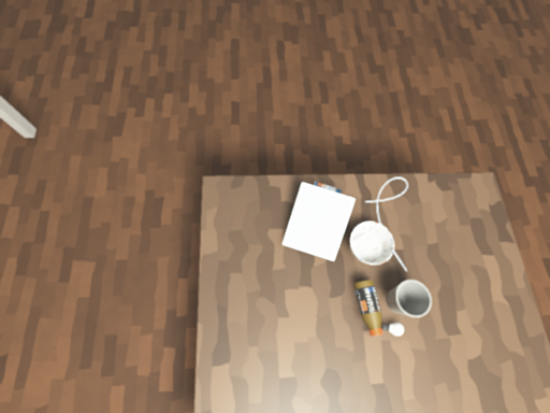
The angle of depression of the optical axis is 69°.
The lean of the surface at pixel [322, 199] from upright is 62°.
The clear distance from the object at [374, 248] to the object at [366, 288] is 0.039 meters.
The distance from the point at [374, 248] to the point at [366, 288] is 0.133 meters.
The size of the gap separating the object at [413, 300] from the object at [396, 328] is 0.022 meters.
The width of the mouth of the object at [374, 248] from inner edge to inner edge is 0.113 meters.
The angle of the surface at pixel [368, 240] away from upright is 89°.
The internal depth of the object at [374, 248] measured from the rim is 0.050 meters.
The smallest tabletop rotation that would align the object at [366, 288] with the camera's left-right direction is 81°.
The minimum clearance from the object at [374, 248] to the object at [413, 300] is 0.065 meters.
